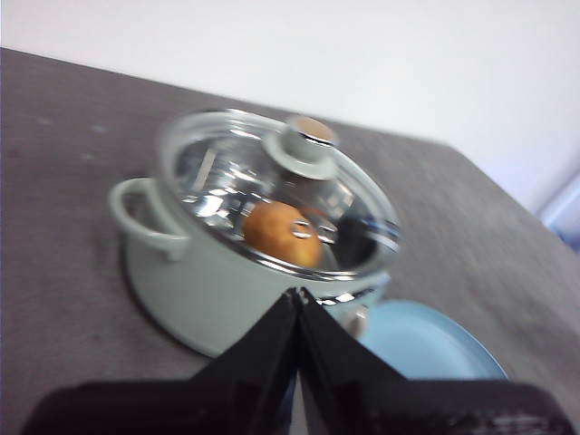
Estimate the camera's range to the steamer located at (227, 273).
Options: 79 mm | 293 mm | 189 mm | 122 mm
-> 293 mm
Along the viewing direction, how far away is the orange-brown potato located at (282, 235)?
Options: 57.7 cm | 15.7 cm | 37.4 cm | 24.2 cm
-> 37.4 cm
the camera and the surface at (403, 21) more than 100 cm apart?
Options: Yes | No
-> No
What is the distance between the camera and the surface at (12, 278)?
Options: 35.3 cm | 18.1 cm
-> 35.3 cm
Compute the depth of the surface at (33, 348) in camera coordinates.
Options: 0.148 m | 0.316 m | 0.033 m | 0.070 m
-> 0.316 m
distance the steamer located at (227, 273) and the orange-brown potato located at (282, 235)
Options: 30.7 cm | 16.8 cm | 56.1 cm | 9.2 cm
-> 9.2 cm
